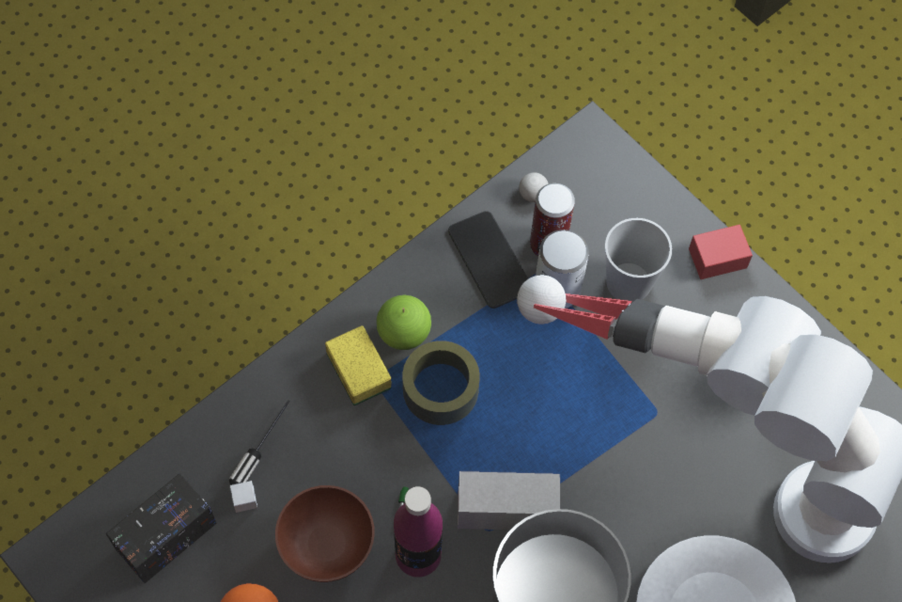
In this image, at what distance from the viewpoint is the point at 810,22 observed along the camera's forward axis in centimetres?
340.2

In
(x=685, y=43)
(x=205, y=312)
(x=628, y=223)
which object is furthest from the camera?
(x=685, y=43)

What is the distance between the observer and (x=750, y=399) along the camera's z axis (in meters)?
1.85

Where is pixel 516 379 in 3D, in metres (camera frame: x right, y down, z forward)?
(0.090, 0.108, 2.128)

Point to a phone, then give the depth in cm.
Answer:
[489, 258], 219.8 cm

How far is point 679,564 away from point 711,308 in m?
0.38

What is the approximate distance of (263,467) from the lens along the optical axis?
206.8 centimetres

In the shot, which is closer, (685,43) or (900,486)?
(900,486)

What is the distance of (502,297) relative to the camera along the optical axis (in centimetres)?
217.2

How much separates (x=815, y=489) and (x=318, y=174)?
1.61 meters

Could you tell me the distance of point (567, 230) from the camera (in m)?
2.09

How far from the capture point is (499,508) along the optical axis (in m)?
1.97

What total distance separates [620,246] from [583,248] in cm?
10.2

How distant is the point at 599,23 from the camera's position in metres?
3.39

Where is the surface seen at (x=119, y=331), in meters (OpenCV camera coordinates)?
(-0.653, 0.060, 3.056)

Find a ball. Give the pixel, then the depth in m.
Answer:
(540,295), 1.915 m

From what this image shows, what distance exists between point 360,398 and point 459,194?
117.3cm

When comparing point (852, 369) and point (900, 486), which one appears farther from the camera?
point (900, 486)

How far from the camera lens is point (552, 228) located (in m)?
2.12
